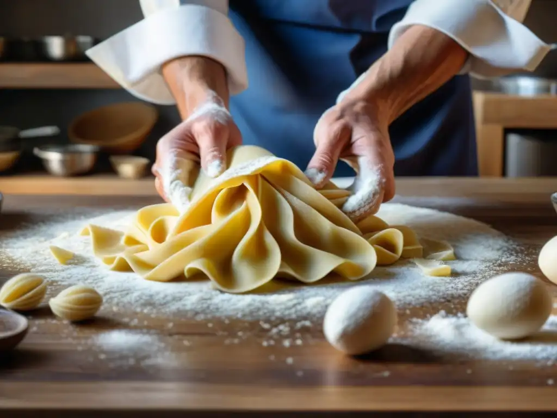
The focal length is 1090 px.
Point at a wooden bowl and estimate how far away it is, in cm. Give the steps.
Position in the image: (115, 127)
Edges: (68, 134), (156, 120)
Span in pixels = √((156 − 68)² + (134 − 120)²) = 89 px
Physical span ≈ 21.8 cm
Distance = focal length × physical span / span in pixels = 1090 × 21.8 / 89 = 267.0 cm
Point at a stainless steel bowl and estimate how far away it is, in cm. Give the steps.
Position in the image: (67, 158)
Edges: (33, 153), (96, 159)
Span in pixels = √((96 − 33)² + (159 − 153)²) = 63 px
Physical span ≈ 13.9 cm
Distance = focal length × physical span / span in pixels = 1090 × 13.9 / 63 = 240.5 cm
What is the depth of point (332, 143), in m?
1.454
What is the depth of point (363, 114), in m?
1.507
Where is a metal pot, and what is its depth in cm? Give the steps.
Position in the image: (66, 47)
Edges: (42, 48), (94, 45)
Span in pixels = √((94 − 42)² + (48 − 45)²) = 52 px
Physical span ≈ 12.1 cm
Distance = focal length × physical span / span in pixels = 1090 × 12.1 / 52 = 253.6 cm
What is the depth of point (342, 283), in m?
1.328
